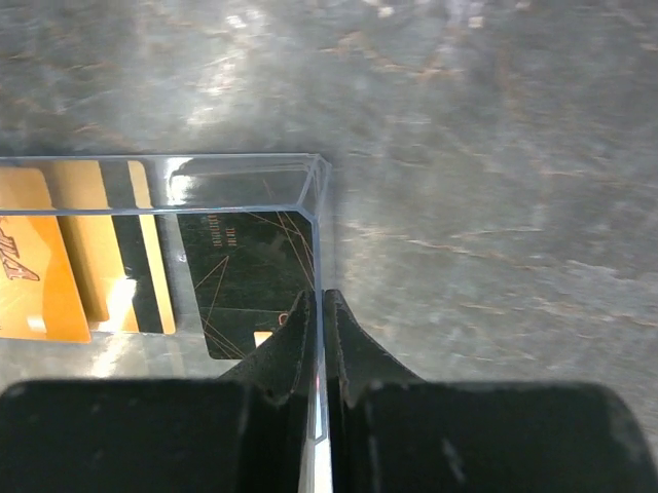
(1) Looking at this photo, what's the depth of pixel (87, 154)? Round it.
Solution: 19 centimetres
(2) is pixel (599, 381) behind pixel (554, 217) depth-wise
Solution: yes
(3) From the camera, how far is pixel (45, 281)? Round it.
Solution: 21 centimetres
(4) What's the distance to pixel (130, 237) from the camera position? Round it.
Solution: 20 centimetres
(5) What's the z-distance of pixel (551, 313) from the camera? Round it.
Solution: 20 centimetres
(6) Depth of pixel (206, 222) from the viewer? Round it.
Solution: 19 centimetres
